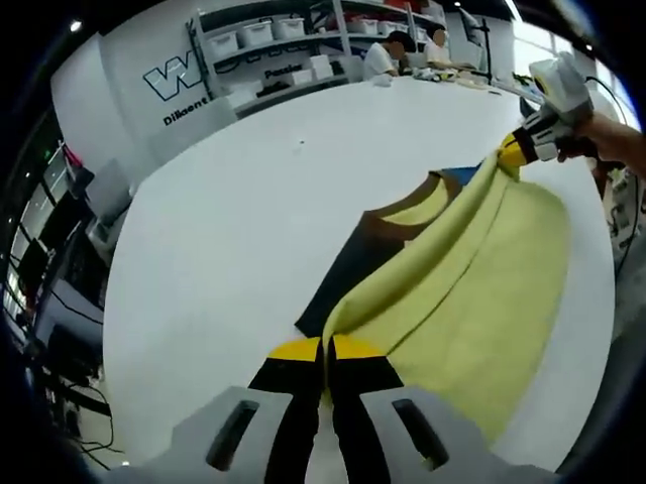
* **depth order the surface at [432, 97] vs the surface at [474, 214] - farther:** the surface at [432, 97]
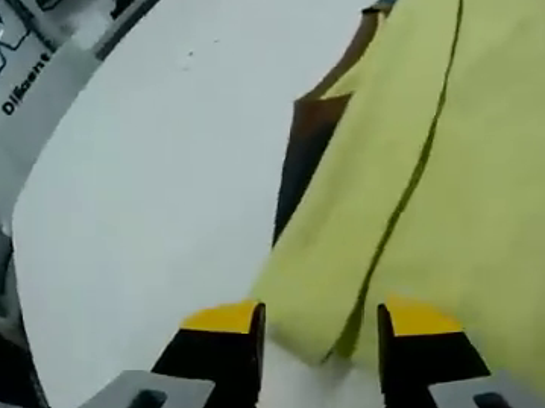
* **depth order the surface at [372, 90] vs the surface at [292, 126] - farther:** the surface at [292, 126]
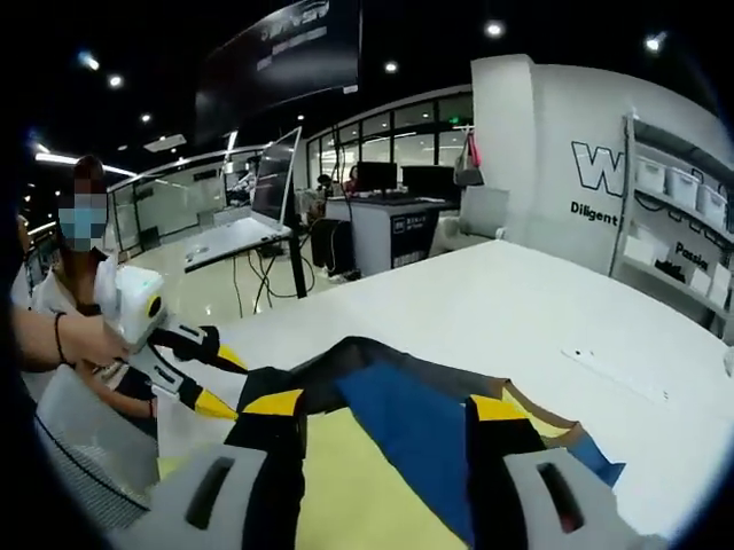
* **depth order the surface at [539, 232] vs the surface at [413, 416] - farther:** the surface at [539, 232]
